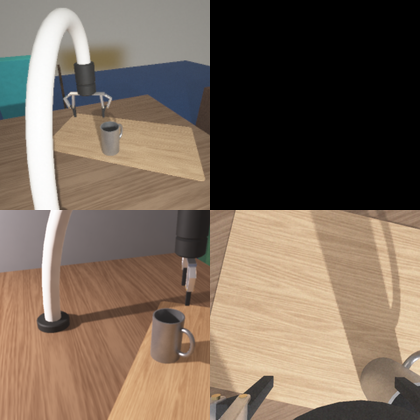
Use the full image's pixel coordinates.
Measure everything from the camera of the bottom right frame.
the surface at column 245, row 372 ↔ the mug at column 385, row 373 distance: 195 millimeters
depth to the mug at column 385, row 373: 201 millimeters
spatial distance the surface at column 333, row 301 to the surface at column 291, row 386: 140 millimeters
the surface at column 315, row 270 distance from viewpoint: 269 millimeters
